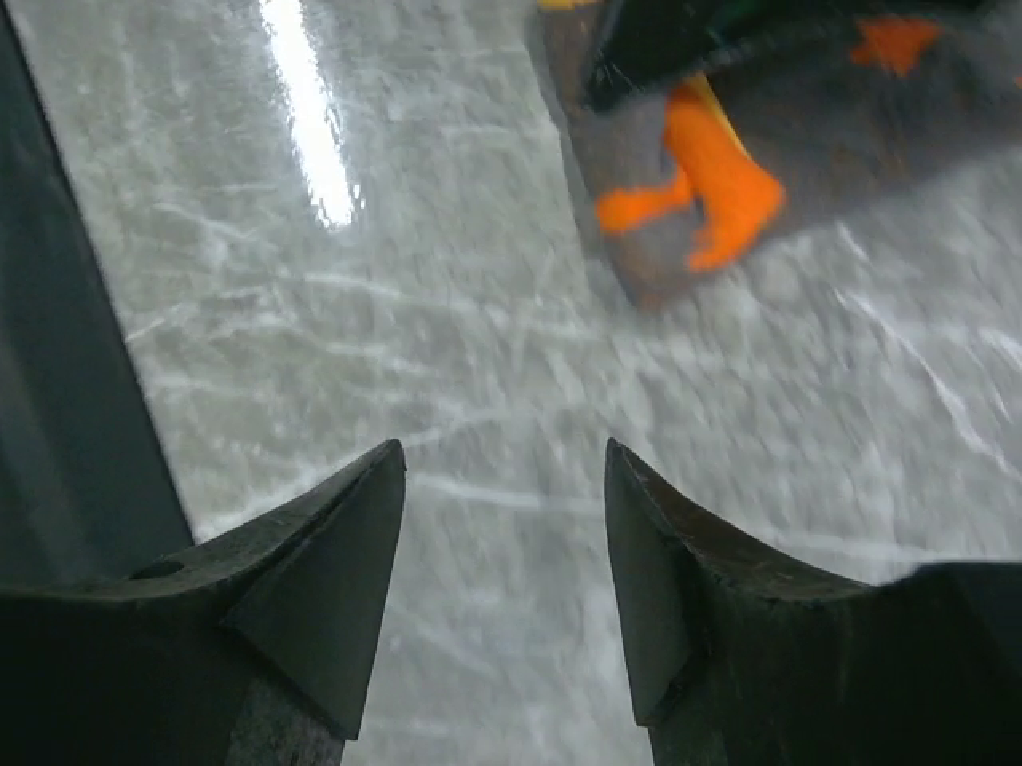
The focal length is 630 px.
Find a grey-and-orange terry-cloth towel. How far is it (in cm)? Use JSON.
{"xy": [757, 150], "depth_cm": 25.3}
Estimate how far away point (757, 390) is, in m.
0.275
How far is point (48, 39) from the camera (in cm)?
23.9
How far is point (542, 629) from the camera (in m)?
0.296
